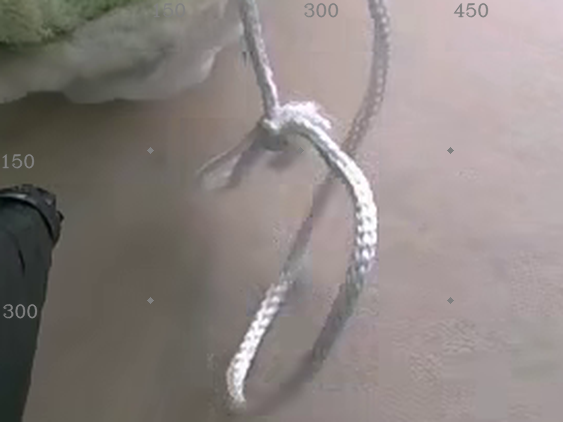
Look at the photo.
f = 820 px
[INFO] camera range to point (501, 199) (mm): 155
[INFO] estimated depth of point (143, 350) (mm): 135
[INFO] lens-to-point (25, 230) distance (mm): 87
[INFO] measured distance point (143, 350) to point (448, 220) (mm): 59
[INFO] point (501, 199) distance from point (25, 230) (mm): 96
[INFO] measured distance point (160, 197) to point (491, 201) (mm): 61
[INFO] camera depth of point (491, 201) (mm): 154
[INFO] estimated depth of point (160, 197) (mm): 147
